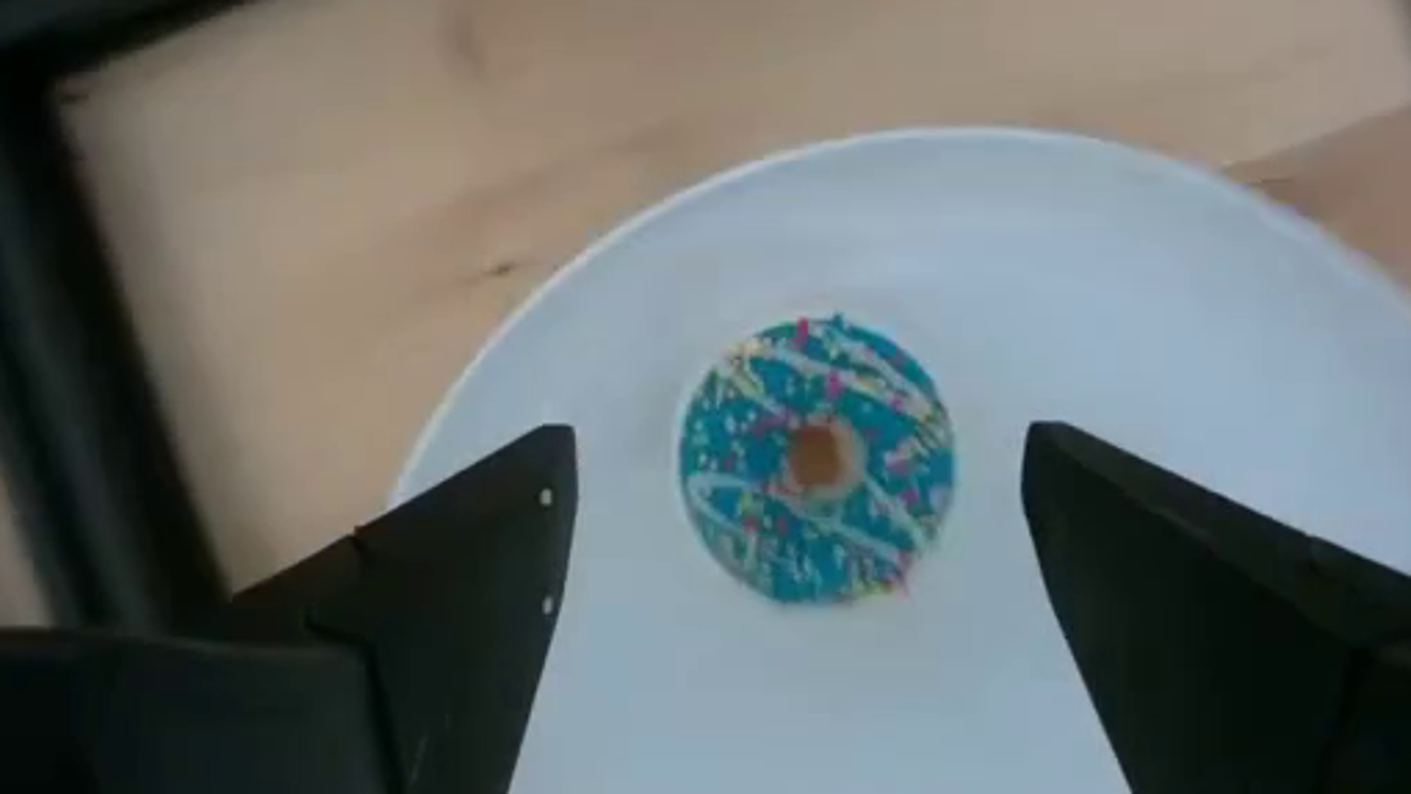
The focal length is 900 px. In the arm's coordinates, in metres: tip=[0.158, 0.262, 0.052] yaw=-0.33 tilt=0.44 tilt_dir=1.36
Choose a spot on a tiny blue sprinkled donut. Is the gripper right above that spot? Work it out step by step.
Tiny blue sprinkled donut: pixel (817, 457)
Spot straight below the gripper: (802, 452)
Offset right in the picture ≈ 0.002 m
Offset up in the picture ≈ 0.000 m
Picture right, in the arm's axes = (cos(yaw), sin(yaw)) = (cos(-0.33), sin(-0.33)) = (0.946, -0.324)
Picture up, in the arm's axes = (-sin(yaw), cos(yaw)) = (0.324, 0.946)
Move = offset right × picture right + offset up × picture up = 0.002 × (0.946, -0.324) + 0.000 × (0.324, 0.946) = (0.002, -0.001) m
Target = tip + move = (0.158, 0.262) + (0.002, -0.001) = (0.160, 0.261) m
Distance to move = √(0.002² + (-0.001)²) = 0.002 m
Lined up (within 0.02 m)? 0.002 < 0.02, so yes
